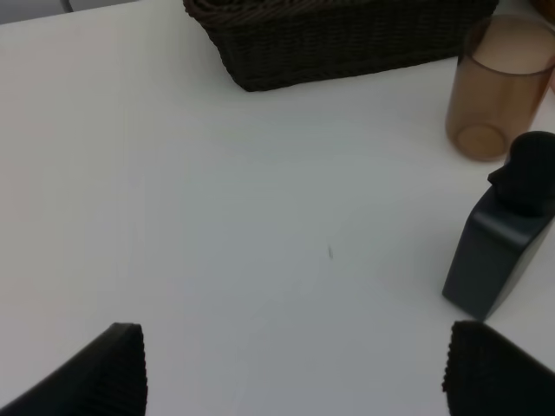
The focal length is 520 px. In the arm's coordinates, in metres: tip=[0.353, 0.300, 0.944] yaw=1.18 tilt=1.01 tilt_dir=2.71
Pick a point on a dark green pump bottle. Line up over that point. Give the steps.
Dark green pump bottle: pixel (507, 252)
Where the gripper would land: below the image
Gap right in the image ≈ 0.126 m
Gap up in the image ≈ 0.096 m
Image right, in the arm's axes = (cos(yaw), sin(yaw)) = (cos(1.18), sin(1.18)) = (0.381, 0.925)
Image up, in the arm's axes = (-sin(yaw), cos(yaw)) = (-0.925, 0.381)
Move = gap right × image right + gap up × image up = 0.126 × (0.381, 0.925) + 0.096 × (-0.925, 0.381) = (-0.041, 0.153) m
Goal = tip + move = (0.353, 0.300) + (-0.041, 0.153) = (0.312, 0.453) m
Distance to move = √((-0.041)² + 0.153²) = 0.158 m
Lined up already (within 0.02 m)? 0.158 ≥ 0.02, so no
